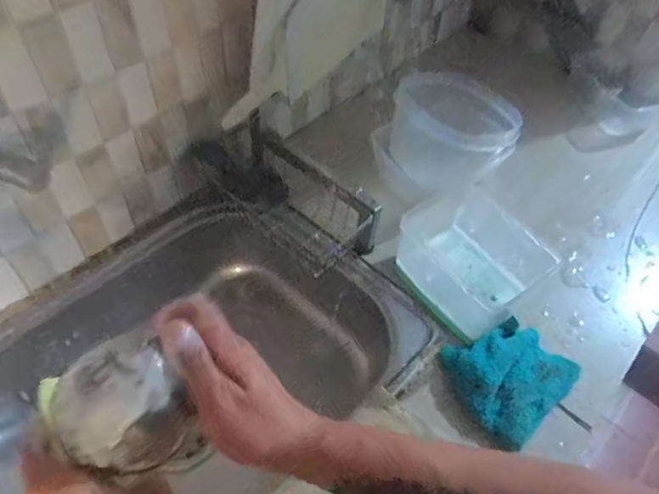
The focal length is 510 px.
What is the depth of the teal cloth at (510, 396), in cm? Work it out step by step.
Edge pixels: (442, 347), (537, 428)
True span ≈ 14.3 cm
Span in pixels = √((537 − 442)² + (428 − 347)²) = 125 px
Distance = focal length × true span / span in pixels = 510 × 14.3 / 125 = 58.3 cm
